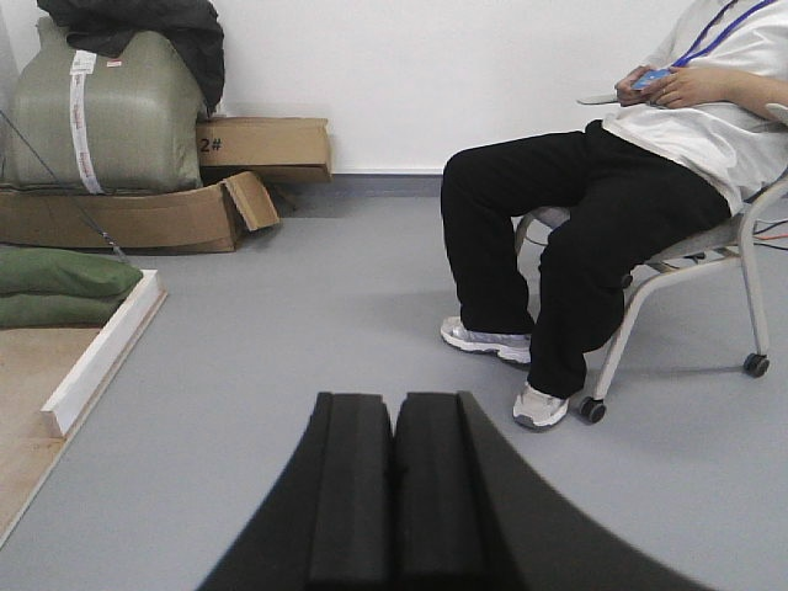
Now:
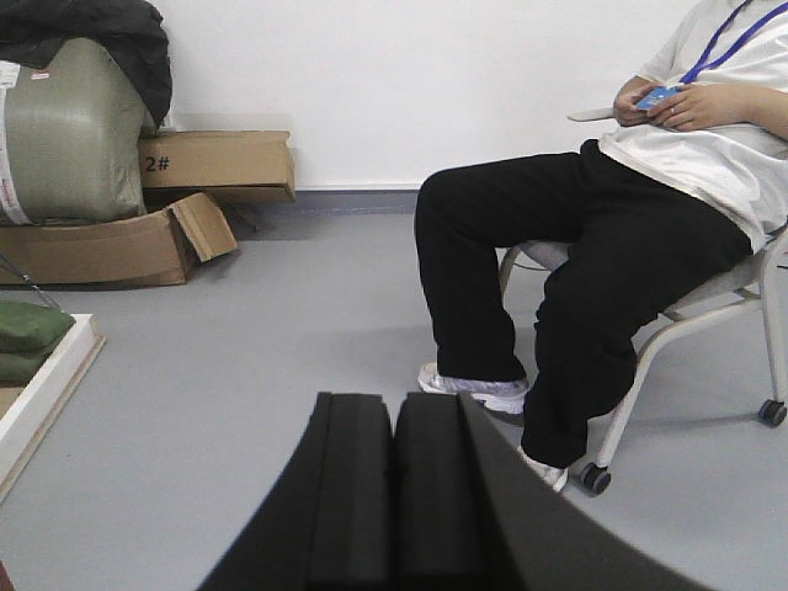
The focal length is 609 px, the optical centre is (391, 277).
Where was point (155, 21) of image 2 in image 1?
[213, 17]
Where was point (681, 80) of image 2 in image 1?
[673, 65]
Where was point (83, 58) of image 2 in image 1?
[150, 49]
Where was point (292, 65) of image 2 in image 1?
[332, 58]
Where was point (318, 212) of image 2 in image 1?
[352, 193]
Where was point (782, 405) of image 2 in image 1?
[764, 358]
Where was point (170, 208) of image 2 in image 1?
[223, 183]
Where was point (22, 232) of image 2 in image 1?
[96, 200]
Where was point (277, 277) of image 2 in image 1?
[315, 248]
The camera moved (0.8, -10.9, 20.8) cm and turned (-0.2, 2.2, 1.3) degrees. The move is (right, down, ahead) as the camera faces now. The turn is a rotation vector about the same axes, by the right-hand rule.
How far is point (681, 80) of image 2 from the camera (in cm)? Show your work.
In image 1: (673, 65)
Lens distortion: small
Without the rotation = (673, 65) rotated by (0.2, -2.2, -1.3) degrees = (641, 60)
Parallax in x = 641 - 681 = -40 px
Pixels from centre = 641 - 391 = 250 px
Depth = (focal length · move right - pixels from centre · move ahead) / parallax = (609 · 0.8 - 250 · 20.8) / (-40) = (487.2 - 5200) / (-40) = -4712.8 / (-40) = 117.8 cm
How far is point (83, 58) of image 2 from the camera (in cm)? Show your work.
In image 1: (150, 49)
Lens distortion: small
Without the rotation = (150, 49) rotated by (0.2, -2.2, -1.3) degrees = (117, 49)
Parallax in x = 117 - 83 = 34 px
Pixels from centre = 117 - 391 = -274 px
Depth = (focal length · move right - pixels from centre · move ahead) / parallax = (609 · 0.8 - (-274) · 20.8) / 34 = (487.2 - (-5699.2)) / 34 = 6186.4 / 34 = 182.0 cm
